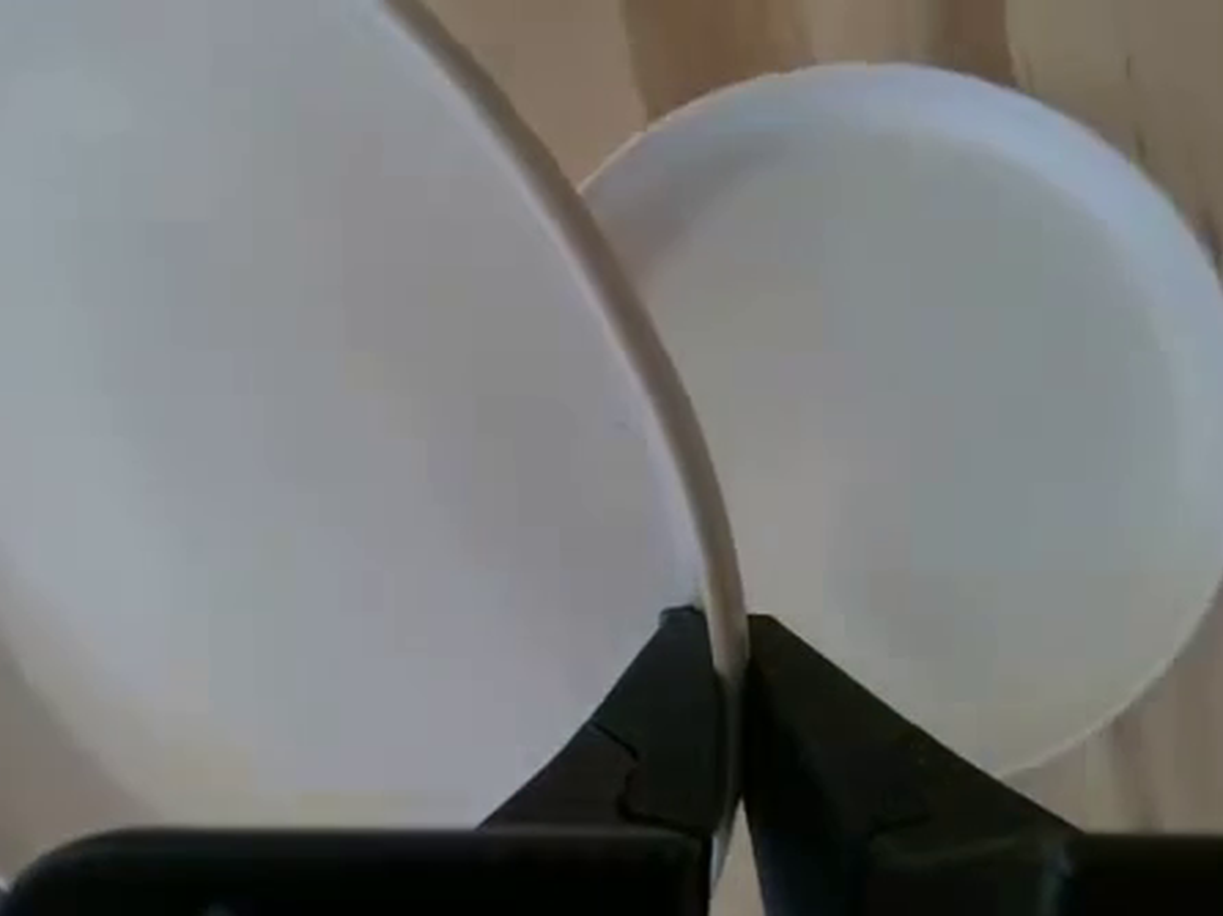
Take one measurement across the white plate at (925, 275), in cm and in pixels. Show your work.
Actual size ≈ 17.2 cm
Opposite edges: (833, 67), (1098, 723)
Size in the image = √((1098 - 833)² + (723 - 67)²) = 708 px
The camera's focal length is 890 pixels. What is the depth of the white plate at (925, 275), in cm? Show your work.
Distance from the camera = focal length × actual size / size in the image = 890 × 17.2 / 708 = 21.6 cm
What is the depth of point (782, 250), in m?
0.228
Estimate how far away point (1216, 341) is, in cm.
19.4
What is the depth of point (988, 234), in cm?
21.3
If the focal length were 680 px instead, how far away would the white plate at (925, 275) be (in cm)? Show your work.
Distance from the camera = focal length × actual size / size in the image = 680 × 17.2 / 708 = 16.5 cm
